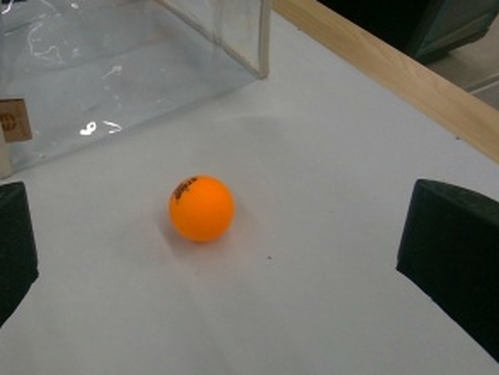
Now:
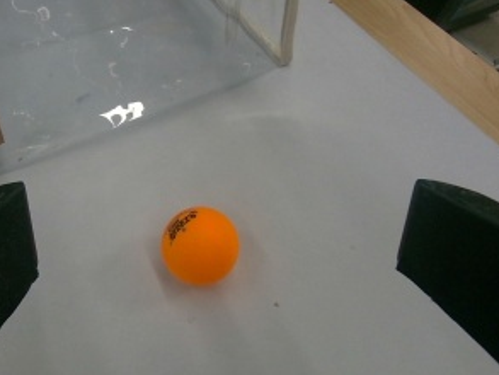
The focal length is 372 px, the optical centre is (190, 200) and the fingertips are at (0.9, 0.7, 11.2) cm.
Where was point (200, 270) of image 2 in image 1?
[201, 223]
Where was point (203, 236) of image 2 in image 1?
[203, 195]
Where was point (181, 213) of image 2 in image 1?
[184, 180]
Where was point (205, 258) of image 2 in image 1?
[205, 213]
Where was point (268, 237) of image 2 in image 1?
[258, 207]
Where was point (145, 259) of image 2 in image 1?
[154, 227]
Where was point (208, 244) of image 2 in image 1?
[208, 202]
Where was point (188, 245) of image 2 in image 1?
[191, 203]
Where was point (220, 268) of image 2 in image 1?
[219, 223]
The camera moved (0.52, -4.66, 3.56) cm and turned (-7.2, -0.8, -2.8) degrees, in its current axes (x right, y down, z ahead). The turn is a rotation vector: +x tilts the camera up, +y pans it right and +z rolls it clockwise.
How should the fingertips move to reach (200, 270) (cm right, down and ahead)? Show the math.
Match in image 1: (201, 223)
Lens distortion: small
Without the rotation = (201, 223) rotated by (7.2, 0.8, 2.8) degrees = (206, 177)
Shift in y = 177 − 270 = -93 px
Pixels from centre = 177 − 200 = -23 px
Depth = (focal length × move down − pixels from centre × move ahead) / shift = (372 × (-4.66) − (-23) × 3.56) / (-93) = (-1733.52 − (-81.88)) / (-93) = -1651.64 / (-93) = 17.8 cm
Right of the camera = (x − centre x) × depth / focal length = (200 − 190) × 17.8 / 372 = 0.5 cm
Down from the camera = (y − centre y) × depth / focal length = (270 − 200) × 17.8 / 372 = 3.3 cm
From the fingertips = (right, down, depth) − fingertips = (0.5, 3.3, 17.8) − (0.9, 0.7, 11.2) = (-0.4, 2.6, 6.6) cm
Between the fingers? no
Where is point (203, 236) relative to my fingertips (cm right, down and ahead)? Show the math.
Match in image 1: (203, 195)
Lens distortion: small
Without the rotation = (203, 195) rotated by (7.2, 0.8, 2.8) degrees = (210, 149)
Shift in y = 149 − 236 = -87 px
Pixels from centre = 149 − 200 = -51 px
Depth = (focal length × move down − pixels from centre × move ahead) / shift = (372 × (-4.66) − (-51) × 3.56) / (-87) = (-1733.52 − (-181.56)) / (-87) = -1551.96 / (-87) = 17.8 cm
Right of the camera = (x − centre x) × depth / focal length = (203 − 190) × 17.8 / 372 = 0.6 cm
Down from the camera = (y − centre y) × depth / focal length = (236 − 200) × 17.8 / 372 = 1.7 cm
From the fingertips = (right, down, depth) − fingertips = (0.6, 1.7, 17.8) − (0.9, 0.7, 11.2) = (-0.3, 1.0, 6.6) cm
Between the fingers? no
